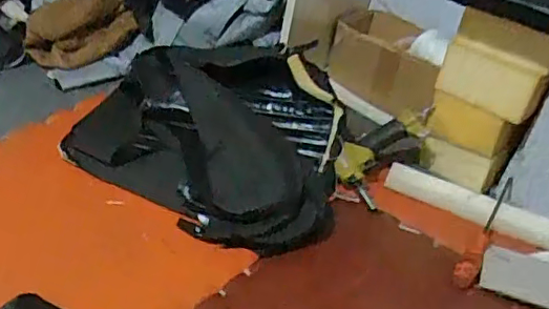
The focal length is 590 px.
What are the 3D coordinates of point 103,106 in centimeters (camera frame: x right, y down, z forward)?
(-31.0, -8.6, 105.0)

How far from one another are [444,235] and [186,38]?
25.89 inches

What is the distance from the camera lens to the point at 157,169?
98.0 centimetres

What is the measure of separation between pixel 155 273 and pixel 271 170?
0.920 feet

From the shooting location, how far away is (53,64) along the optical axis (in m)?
1.193

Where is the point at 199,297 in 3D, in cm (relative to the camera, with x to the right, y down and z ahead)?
(-10.9, 20.8, 83.6)

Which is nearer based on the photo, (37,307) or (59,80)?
(37,307)

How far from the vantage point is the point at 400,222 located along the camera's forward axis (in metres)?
0.981

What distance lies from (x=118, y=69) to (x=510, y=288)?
0.840 metres

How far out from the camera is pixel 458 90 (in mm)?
1037

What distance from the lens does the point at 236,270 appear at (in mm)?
876

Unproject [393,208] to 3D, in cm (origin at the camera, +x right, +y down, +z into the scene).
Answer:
(19.6, 9.1, 100.1)

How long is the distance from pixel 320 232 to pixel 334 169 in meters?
0.140

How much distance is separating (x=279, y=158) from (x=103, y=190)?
307 mm

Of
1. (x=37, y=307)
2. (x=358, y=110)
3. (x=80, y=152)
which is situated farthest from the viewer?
(x=358, y=110)

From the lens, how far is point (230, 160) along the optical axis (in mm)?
1026

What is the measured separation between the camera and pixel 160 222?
35.94 inches

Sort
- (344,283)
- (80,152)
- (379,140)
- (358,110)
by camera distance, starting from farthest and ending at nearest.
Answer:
1. (358,110)
2. (379,140)
3. (80,152)
4. (344,283)

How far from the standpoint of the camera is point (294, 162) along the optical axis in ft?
3.385

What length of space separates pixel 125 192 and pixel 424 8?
0.983 m

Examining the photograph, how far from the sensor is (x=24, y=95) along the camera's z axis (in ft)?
3.748

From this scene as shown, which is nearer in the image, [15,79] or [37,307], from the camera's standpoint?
[37,307]

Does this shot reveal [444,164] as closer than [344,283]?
No
